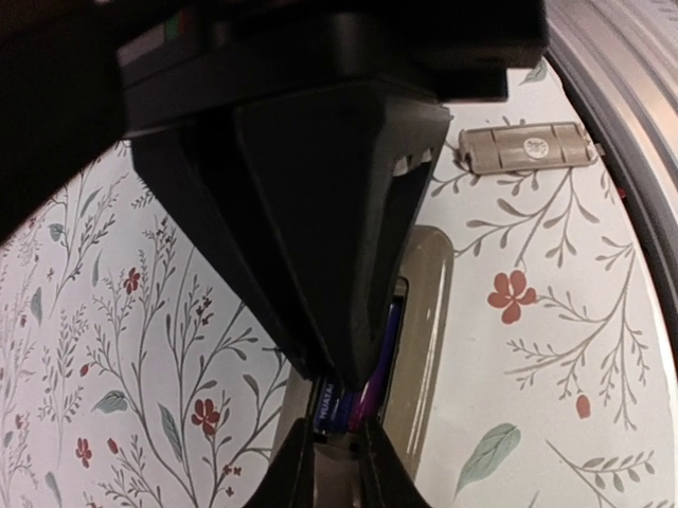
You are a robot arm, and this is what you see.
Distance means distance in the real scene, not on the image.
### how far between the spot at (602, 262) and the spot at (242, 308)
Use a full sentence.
The vector from the spot at (602, 262) to the spot at (242, 308) has a length of 5.8 inches.

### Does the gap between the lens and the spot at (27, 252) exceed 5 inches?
Yes

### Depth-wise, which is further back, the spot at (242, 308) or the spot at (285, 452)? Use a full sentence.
Depth comparison of the spot at (242, 308) and the spot at (285, 452): the farther is the spot at (242, 308).

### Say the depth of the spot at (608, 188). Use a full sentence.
The spot at (608, 188) lies at roughly 4.8 inches from the camera.

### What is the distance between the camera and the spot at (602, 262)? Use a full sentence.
The spot at (602, 262) has a depth from the camera of 4.4 inches.

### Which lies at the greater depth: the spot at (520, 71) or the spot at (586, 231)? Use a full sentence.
Of the pair the spot at (520, 71) and the spot at (586, 231), the one farther out is the spot at (520, 71).

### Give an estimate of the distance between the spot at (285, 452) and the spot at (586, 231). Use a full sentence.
The distance of the spot at (285, 452) from the spot at (586, 231) is about 5.1 inches.

